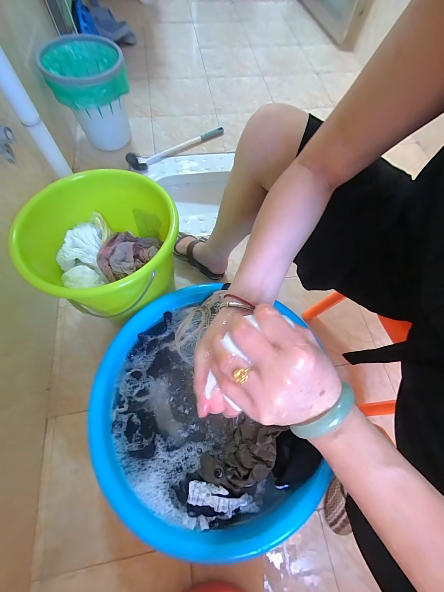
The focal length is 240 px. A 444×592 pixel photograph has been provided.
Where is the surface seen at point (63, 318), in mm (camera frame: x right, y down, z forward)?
(-466, 65, 714)

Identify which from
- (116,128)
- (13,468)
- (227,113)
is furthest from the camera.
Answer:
(227,113)

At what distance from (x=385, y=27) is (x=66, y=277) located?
1.886m

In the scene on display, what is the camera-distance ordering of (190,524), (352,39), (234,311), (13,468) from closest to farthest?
(234,311)
(190,524)
(13,468)
(352,39)

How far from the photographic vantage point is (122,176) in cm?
55.1

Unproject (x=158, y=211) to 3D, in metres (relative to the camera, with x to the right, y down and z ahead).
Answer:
(-0.158, -0.209, 0.602)

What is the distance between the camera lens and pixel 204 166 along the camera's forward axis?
1.016m

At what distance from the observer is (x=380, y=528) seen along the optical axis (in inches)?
6.92

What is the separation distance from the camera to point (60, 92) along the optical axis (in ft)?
2.553

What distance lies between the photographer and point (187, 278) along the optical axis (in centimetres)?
78.7

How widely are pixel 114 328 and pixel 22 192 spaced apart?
42.7 centimetres

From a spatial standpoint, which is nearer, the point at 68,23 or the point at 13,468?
the point at 13,468

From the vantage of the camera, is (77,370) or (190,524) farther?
(77,370)

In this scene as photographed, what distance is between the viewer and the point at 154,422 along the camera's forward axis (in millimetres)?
496

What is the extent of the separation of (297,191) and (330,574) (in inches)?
30.48

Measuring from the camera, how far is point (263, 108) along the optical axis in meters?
0.368

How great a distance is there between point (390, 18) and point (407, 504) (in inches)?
76.37

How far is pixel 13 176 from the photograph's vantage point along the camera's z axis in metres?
0.606

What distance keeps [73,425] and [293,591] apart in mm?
601

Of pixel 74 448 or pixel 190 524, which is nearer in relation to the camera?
pixel 190 524

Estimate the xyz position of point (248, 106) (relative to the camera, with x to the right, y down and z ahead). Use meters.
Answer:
(0.132, -0.937, 1.199)

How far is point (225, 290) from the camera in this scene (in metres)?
0.558

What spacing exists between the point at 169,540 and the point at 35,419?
0.396 meters
